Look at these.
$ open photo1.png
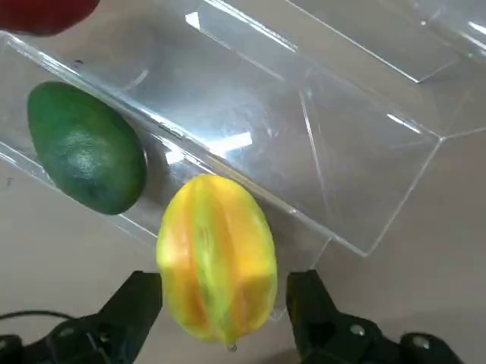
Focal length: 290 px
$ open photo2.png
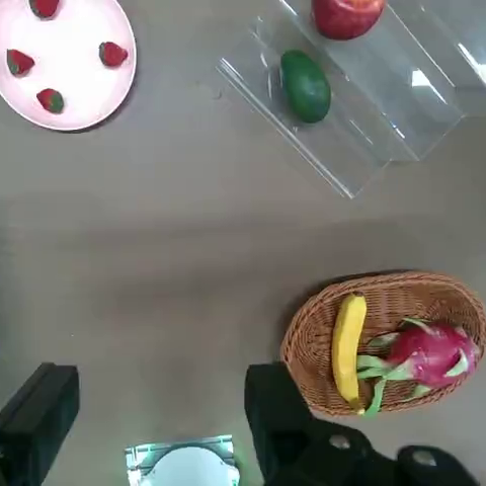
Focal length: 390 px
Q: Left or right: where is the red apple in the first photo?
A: left
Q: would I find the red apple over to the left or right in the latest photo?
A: right
